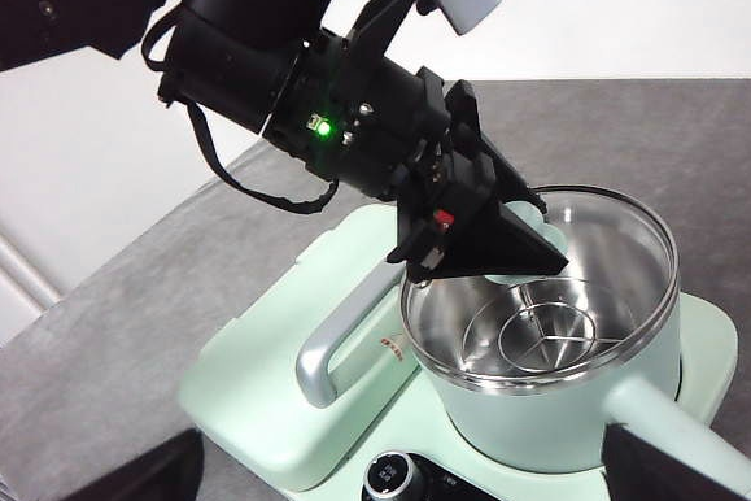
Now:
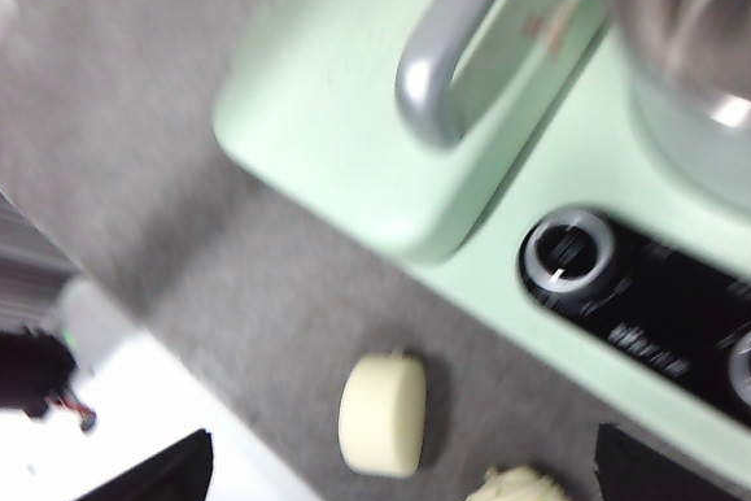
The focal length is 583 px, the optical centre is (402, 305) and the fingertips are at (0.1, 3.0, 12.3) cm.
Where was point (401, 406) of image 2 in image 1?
out of view
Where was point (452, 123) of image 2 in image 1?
[330, 390]
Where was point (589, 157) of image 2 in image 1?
[416, 423]
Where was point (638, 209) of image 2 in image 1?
[441, 455]
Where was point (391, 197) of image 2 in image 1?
[283, 435]
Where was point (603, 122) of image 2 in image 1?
[426, 404]
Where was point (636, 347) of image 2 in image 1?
out of view
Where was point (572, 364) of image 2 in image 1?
out of view
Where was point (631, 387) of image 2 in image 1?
out of view
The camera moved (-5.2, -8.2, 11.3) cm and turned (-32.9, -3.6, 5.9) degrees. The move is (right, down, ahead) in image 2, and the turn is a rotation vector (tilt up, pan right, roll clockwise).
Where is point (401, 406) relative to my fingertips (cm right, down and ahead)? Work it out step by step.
Match in image 1: out of view, so can't triangulate
Depth by eye ≈ 29.9 cm
Right of the camera = (x − centre x) × depth ÷ focal length = (401 − 402) × 29.9 ÷ 583 = -0.1 cm
Down from the camera = (y − centre y) × depth ÷ focal length = (406 − 305) × 29.9 ÷ 583 = 5.2 cm
Offset = (right, down, depth) − fingertips = (-0.1, 5.2, 29.9) − (0.1, 3.0, 12.3) = (-0.2, 2.2, 17.6) cm
If I closed now, would that point be between the fingertips? no
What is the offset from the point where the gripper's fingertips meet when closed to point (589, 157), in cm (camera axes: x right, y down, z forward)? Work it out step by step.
Match in image 1: (416, 423)
Lens distortion: small
Corrected for the turn = (416, 423) rotated by (32.9, 3.6, -5.9) degrees = (450, 72)
Shift in x = 450 − 589 = -139 px
Pixels from centre = 450 − 402 = 48 px
Depth = (focal length × move right − pixels from centre × move ahead) ÷ shift = (583 × (-5.2) − 48 × 11.3) ÷ (-139) = (-3031.6 − 542.4) ÷ (-139) = -3574 ÷ (-139) = 25.7 cm
Right of the camera = (x − centre x) × depth ÷ focal length = (589 − 402) × 25.7 ÷ 583 = 8.2 cm
Down from the camera = (y − centre y) × depth ÷ focal length = (157 − 305) × 25.7 ÷ 583 = -6.5 cm
Offset = (right, down, depth) − fingertips = (8.2, -6.5, 25.7) − (0.1, 3.0, 12.3) = (8.1, -9.5, 13.4) cm
If I closed now, would that point be between the fingertips? no
